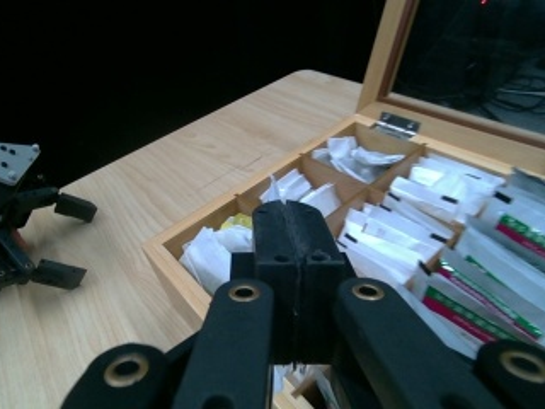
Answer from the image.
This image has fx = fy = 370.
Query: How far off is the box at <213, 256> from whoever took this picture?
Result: approx. 24.5cm
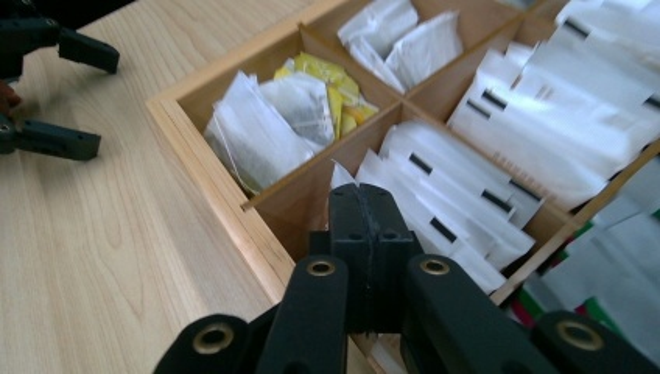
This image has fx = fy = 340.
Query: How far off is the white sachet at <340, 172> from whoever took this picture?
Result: approx. 12.8cm
